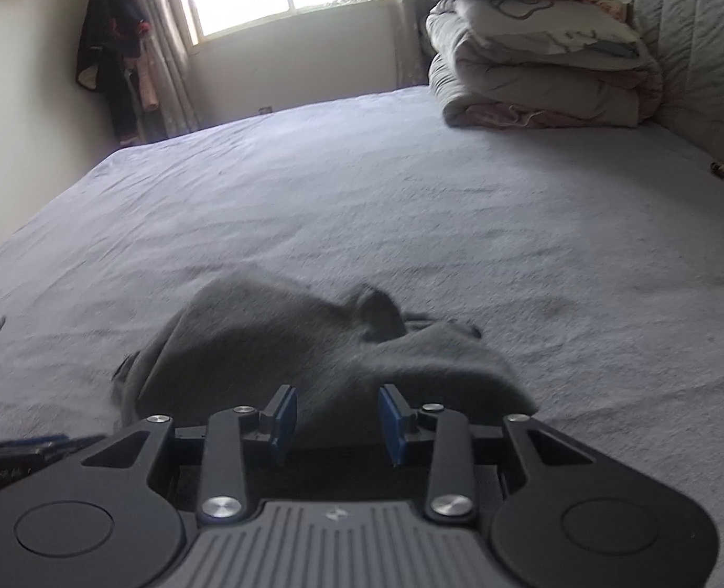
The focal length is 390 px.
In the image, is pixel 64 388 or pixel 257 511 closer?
pixel 257 511

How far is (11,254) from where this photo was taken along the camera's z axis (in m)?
0.761

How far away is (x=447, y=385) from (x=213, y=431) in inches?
3.88

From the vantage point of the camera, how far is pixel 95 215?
0.816 metres

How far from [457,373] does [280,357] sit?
7.9 centimetres

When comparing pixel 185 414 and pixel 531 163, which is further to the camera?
pixel 531 163

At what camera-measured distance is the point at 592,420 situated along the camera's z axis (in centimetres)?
21.0

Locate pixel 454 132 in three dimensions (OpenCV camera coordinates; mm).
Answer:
(196, -337, 751)

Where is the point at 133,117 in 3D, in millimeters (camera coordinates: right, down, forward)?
(-1487, -1184, 2061)

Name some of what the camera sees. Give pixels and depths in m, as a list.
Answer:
- garment (290, 341): 0.177 m
- bed (394, 206): 0.502 m

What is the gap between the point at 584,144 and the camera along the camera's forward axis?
0.604 meters

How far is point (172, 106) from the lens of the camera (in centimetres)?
210.6

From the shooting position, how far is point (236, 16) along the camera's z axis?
2.039 m

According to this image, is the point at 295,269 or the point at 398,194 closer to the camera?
the point at 295,269

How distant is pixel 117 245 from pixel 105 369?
1.178ft

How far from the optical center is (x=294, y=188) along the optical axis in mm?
626

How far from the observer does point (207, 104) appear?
7.540 feet

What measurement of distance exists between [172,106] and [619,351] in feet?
8.721
